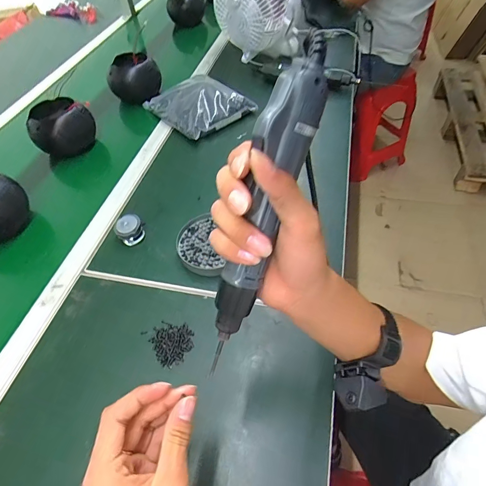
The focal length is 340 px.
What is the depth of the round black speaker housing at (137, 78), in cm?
87.6
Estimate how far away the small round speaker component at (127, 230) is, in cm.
56.5
